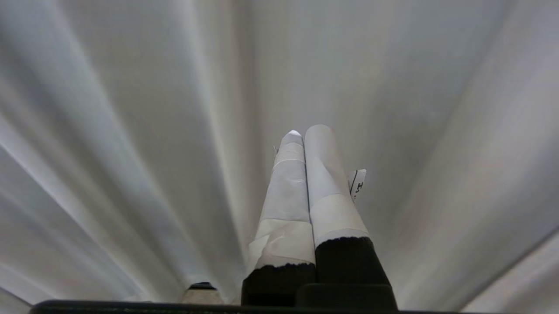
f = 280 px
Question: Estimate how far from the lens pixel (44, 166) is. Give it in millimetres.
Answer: 421 millimetres

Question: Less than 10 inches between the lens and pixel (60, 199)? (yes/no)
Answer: no

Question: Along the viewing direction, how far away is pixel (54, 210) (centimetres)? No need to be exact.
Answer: 48 centimetres

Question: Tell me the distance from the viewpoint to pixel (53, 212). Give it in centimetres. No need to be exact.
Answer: 49 centimetres

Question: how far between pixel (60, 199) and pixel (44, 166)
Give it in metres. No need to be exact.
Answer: 0.07 metres

